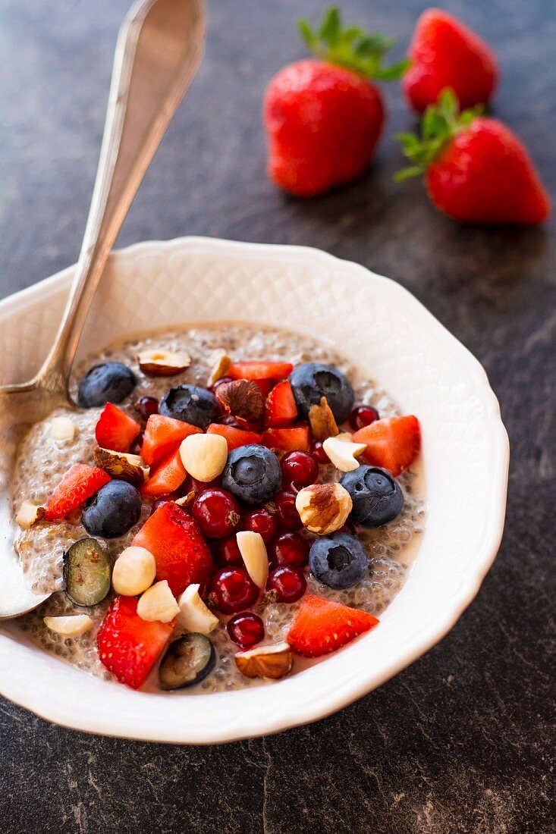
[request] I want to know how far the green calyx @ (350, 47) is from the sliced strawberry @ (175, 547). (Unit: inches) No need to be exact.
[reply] Best guess: 7 inches.
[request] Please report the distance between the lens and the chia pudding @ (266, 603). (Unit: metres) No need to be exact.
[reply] Approximately 0.23 metres.
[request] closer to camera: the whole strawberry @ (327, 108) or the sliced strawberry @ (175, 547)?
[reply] Closer: the sliced strawberry
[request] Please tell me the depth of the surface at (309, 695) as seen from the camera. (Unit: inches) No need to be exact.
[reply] The surface at (309, 695) sits about 8 inches away.
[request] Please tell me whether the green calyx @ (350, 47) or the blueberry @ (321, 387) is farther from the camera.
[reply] the green calyx
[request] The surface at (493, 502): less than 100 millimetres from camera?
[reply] Nope
